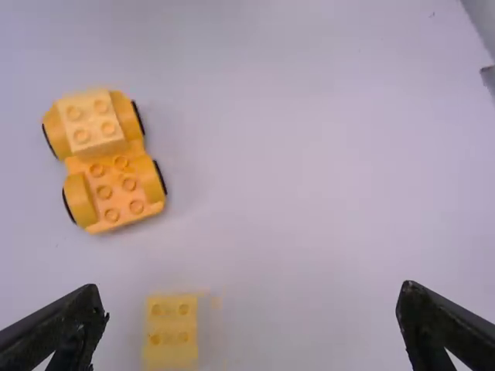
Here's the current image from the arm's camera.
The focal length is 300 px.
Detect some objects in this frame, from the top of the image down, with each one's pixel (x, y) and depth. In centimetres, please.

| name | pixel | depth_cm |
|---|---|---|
| yellow toy block | [111, 182] | 19.6 |
| yellow toy block | [171, 326] | 18.3 |

